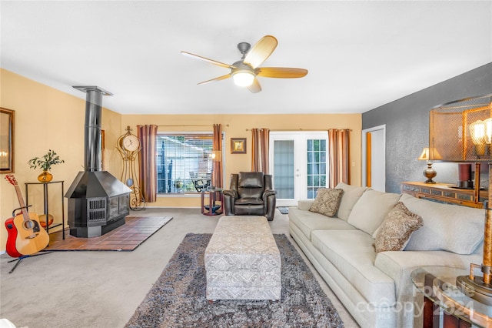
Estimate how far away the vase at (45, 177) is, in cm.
329.5
